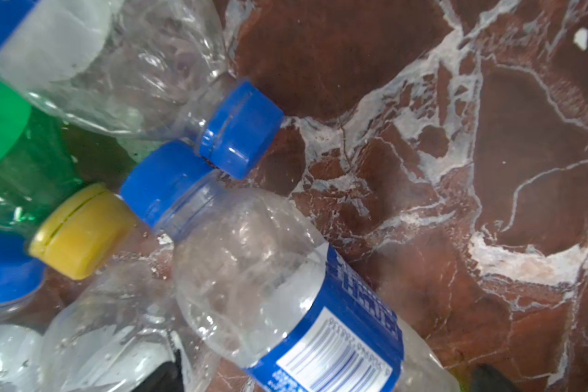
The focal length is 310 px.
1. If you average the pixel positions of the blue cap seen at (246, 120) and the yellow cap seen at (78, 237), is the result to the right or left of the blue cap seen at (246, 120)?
left
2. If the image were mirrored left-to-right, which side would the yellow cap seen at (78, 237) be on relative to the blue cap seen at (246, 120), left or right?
right
